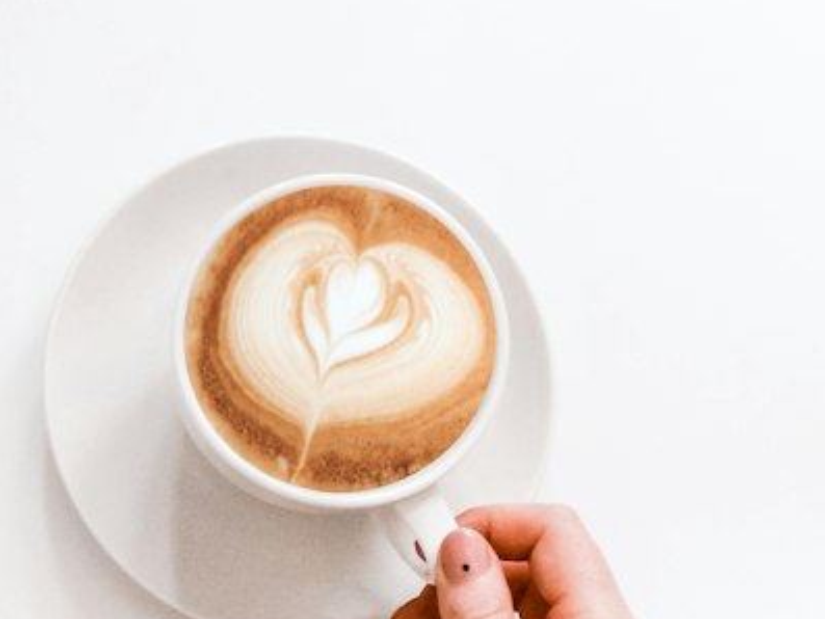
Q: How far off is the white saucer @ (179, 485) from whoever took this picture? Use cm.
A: 74.4 cm.
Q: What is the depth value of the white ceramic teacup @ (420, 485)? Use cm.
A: 68.9 cm.
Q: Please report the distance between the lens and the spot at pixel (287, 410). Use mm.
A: 679 mm.
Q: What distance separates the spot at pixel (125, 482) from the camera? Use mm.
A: 744 mm.
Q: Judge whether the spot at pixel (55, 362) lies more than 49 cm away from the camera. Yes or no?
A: Yes.
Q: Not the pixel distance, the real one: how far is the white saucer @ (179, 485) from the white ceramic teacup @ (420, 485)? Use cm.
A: 8.2 cm.
